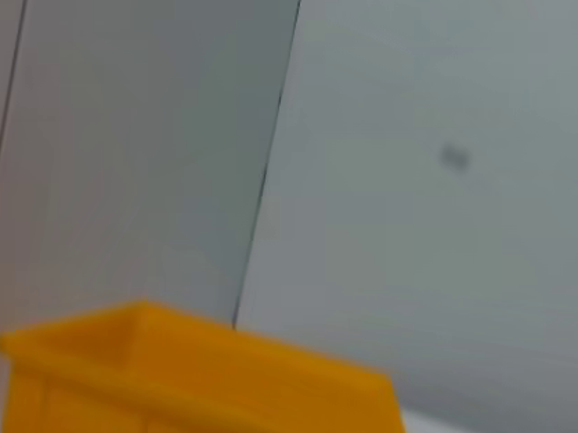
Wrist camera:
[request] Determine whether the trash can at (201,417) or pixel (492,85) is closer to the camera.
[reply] the trash can at (201,417)
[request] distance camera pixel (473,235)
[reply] 0.892 metres
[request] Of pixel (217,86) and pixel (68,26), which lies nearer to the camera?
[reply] pixel (68,26)
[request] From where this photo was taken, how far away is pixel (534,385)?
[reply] 0.892 metres
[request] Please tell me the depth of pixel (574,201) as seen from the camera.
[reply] 0.872 metres
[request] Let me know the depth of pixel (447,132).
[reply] 0.890 metres
